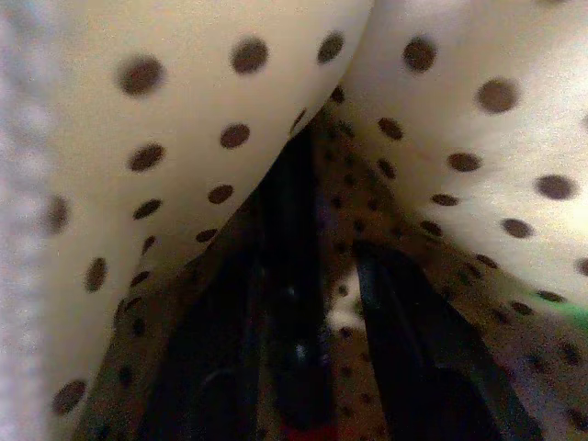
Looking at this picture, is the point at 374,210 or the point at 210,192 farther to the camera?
the point at 374,210

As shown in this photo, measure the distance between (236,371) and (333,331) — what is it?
55 millimetres

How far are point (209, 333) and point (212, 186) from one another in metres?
0.026

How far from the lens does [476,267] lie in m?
0.079

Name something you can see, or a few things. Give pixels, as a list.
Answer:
- marker (299, 368)

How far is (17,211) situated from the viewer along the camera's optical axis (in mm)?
47

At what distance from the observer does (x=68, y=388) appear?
0.054m

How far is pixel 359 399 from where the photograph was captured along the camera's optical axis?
0.105m

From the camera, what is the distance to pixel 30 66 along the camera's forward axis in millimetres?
45

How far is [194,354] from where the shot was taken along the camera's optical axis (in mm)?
62

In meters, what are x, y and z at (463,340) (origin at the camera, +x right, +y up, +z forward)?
(0.031, -0.021, 0.064)

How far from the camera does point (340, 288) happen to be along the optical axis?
10.8 centimetres

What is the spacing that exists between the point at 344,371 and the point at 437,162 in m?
0.071

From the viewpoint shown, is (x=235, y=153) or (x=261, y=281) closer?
(x=235, y=153)

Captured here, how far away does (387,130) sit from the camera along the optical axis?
2.64 inches

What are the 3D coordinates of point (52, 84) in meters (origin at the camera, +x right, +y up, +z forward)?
(-0.030, 0.017, 0.046)

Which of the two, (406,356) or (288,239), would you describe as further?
(288,239)
